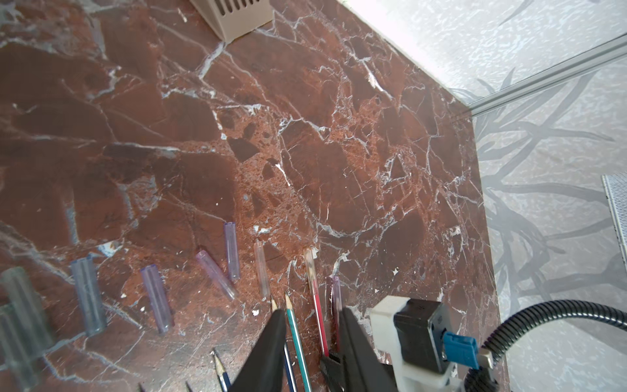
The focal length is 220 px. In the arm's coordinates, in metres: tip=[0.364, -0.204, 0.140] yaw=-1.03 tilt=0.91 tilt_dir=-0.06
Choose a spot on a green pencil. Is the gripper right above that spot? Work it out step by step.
Green pencil: pixel (288, 302)
Where the gripper would land: (229, 285)
Gap right in the picture ≈ 0.058 m
Gap up in the picture ≈ -0.020 m
Picture right, in the arm's axes = (cos(yaw), sin(yaw)) = (cos(-1.03), sin(-1.03)) = (0.515, -0.857)
Picture up, in the arm's axes = (-sin(yaw), cos(yaw)) = (0.857, 0.515)
Move = gap right × picture right + gap up × picture up = 0.058 × (0.515, -0.857) + (-0.020) × (0.857, 0.515) = (0.013, -0.060) m
Target = tip + move = (0.364, -0.204) + (0.013, -0.060) = (0.377, -0.264) m
Distance to move = √(0.013² + (-0.060)²) = 0.061 m
Lined up (within 0.02 m)? 0.061 ≥ 0.02, so no
